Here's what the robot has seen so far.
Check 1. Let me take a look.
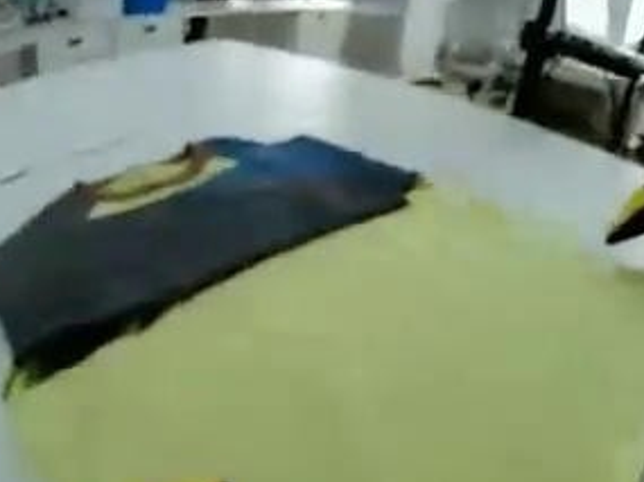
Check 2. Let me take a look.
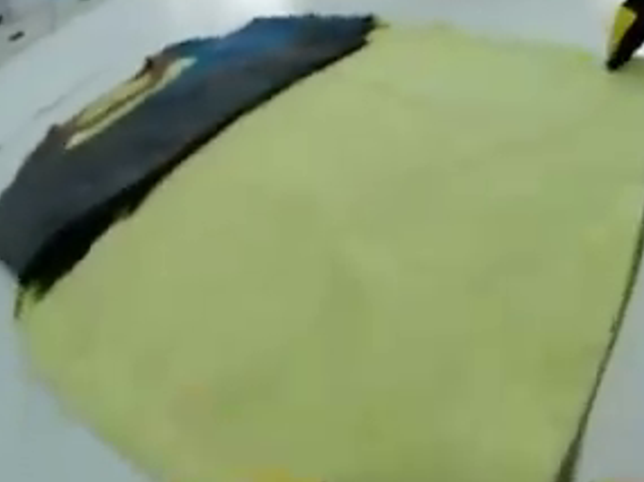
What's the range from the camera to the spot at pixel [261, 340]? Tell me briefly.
Approximately 6.6in.
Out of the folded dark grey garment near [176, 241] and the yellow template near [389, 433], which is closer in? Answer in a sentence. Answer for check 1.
The yellow template is closer to the camera.
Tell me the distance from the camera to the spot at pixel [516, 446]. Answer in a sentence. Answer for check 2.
It's about 4.6in away.
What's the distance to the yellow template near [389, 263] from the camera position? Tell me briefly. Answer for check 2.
7.2in from the camera.
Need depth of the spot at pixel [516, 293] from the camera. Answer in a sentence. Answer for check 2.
It's roughly 6.2in from the lens.
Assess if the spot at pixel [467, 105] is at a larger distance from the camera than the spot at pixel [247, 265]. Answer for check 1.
Yes.
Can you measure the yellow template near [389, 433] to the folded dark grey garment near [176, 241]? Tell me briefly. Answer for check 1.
Estimated: 7.4in.
